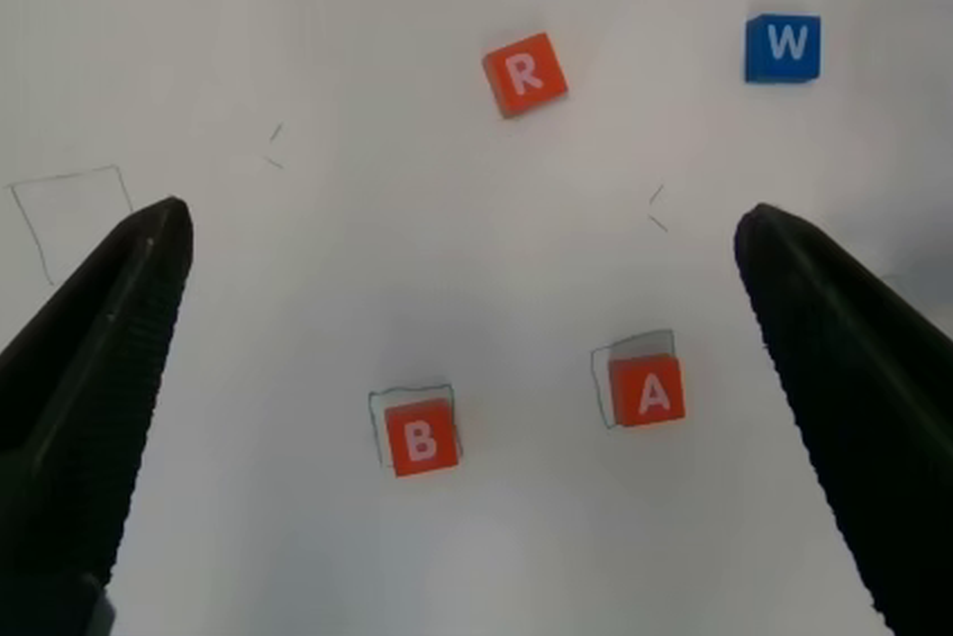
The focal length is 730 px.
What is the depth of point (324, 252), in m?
0.341
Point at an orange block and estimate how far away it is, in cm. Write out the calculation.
Position in the image: (522, 66)
Endpoints: (494, 88), (556, 62)
Apparent size = sqrt((556 - 494)^2 + (88 - 62)^2) = 67 px
Real size: about 3.1 cm
Distance from the camera = focal length * real size / apparent size = 730 * 3.1 / 67 = 33.8 cm
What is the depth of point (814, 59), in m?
0.342
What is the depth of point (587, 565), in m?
0.354
